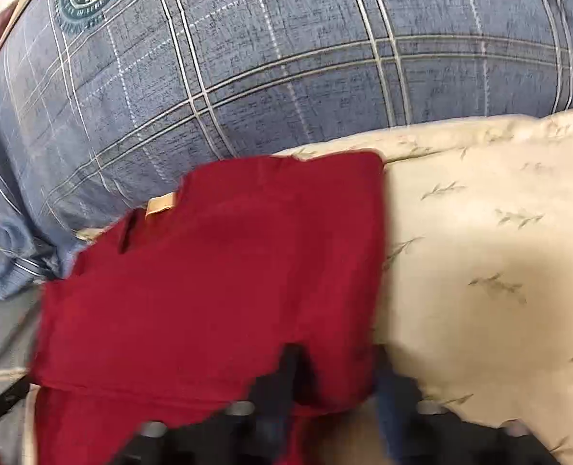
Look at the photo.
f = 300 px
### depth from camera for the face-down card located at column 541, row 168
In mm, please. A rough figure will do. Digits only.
Can't see any face-down card.

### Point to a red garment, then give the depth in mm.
column 229, row 274, 151 millimeters

